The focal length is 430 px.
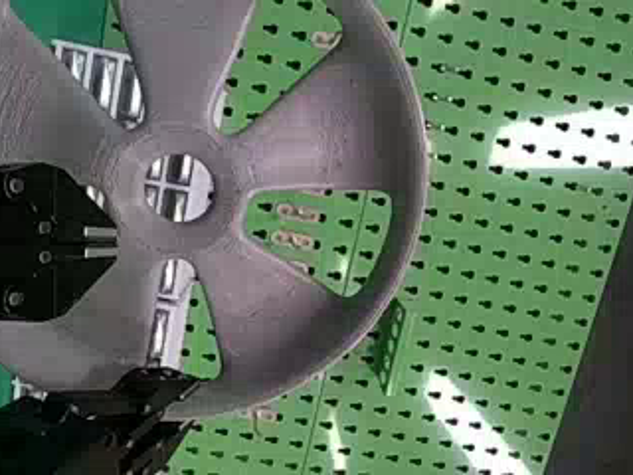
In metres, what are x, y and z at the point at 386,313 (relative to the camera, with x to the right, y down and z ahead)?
(0.131, 0.144, 0.818)

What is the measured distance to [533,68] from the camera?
0.78 meters

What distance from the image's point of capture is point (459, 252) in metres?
0.82

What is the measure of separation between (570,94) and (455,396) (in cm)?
60.6

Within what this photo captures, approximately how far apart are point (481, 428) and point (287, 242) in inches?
21.60

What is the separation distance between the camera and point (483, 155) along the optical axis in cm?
79.6

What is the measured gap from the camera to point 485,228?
817 mm

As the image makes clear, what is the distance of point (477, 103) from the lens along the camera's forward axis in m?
0.78

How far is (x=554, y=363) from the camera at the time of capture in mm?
875

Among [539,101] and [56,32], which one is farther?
[539,101]

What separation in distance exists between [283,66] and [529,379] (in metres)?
0.76

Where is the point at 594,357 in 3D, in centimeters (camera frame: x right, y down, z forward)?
(60.0, 26.0, 96.2)

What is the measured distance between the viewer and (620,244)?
927 millimetres

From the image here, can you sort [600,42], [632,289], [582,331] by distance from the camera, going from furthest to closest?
[632,289]
[582,331]
[600,42]

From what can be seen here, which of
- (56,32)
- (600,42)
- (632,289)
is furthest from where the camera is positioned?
(632,289)

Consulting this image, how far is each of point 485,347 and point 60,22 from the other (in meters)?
0.90

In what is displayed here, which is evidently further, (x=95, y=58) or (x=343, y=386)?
(x=343, y=386)

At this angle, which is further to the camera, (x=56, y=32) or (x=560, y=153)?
(x=560, y=153)

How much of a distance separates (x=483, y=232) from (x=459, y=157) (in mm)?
148

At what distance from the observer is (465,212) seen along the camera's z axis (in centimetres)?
80.8

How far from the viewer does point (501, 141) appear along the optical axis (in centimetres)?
80.8

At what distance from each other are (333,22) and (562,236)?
57.8 cm

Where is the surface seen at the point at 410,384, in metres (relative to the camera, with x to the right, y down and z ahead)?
(0.182, 0.289, 0.849)
